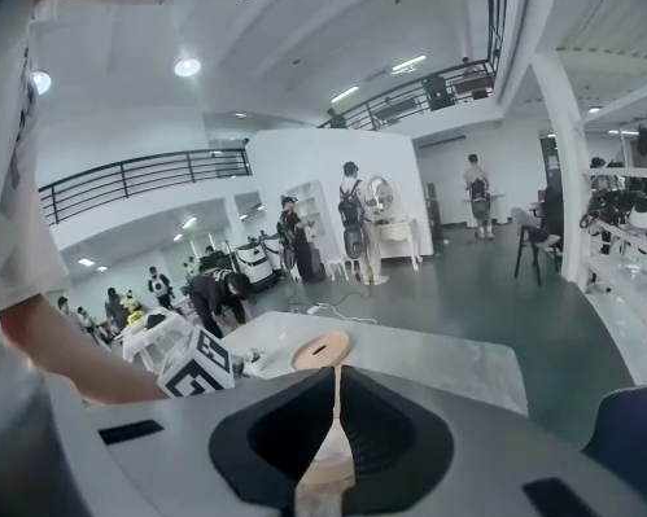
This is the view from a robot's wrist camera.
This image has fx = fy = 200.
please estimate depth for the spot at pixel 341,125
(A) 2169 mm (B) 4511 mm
(B)

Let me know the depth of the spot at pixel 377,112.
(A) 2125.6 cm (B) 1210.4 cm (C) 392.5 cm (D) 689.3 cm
(C)

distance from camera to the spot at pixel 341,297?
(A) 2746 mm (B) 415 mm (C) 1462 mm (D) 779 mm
(A)

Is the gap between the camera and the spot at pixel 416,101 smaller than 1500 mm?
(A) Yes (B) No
(B)

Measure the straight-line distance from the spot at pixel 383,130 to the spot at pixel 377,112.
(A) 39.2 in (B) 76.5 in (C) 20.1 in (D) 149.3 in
(C)

